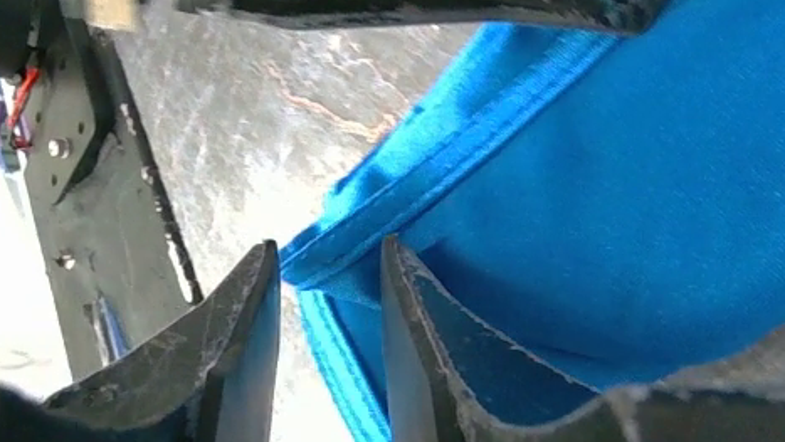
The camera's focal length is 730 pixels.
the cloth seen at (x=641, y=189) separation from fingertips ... 6 centimetres
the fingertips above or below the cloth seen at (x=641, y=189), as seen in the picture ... below
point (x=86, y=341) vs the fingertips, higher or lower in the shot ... lower
